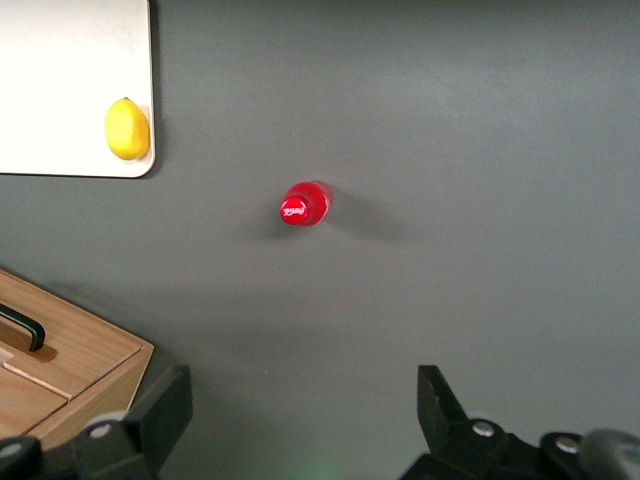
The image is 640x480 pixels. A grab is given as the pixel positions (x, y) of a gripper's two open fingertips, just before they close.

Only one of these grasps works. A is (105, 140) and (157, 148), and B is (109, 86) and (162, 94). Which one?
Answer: A

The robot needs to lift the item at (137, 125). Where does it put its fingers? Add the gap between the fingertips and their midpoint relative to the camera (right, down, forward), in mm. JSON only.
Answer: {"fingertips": [[104, 139], [161, 136]], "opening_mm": 85, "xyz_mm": [-274, -146, 545]}

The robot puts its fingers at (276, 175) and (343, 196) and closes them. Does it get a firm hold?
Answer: No

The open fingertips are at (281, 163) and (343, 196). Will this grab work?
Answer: No

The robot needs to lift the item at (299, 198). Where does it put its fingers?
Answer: [[288, 183], [320, 229]]

